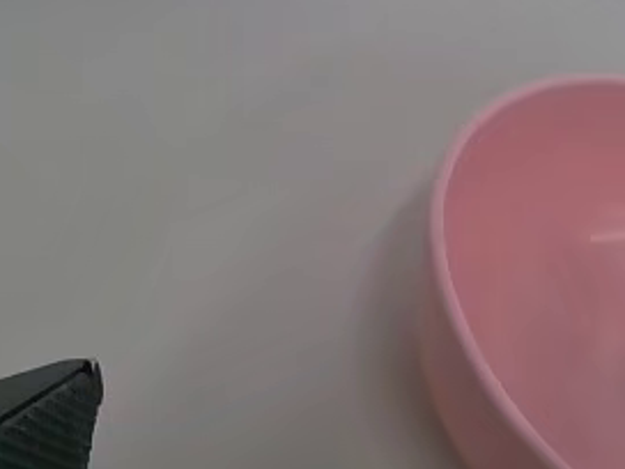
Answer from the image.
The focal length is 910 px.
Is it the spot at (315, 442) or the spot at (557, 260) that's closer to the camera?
spot at (315, 442)
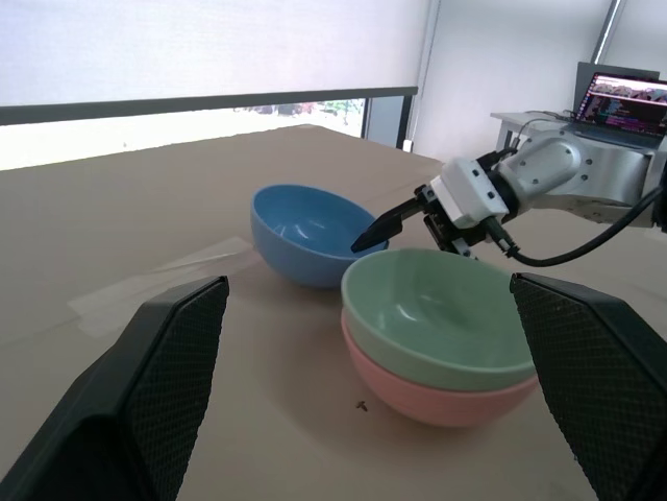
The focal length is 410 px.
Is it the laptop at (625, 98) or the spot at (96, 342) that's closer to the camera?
spot at (96, 342)
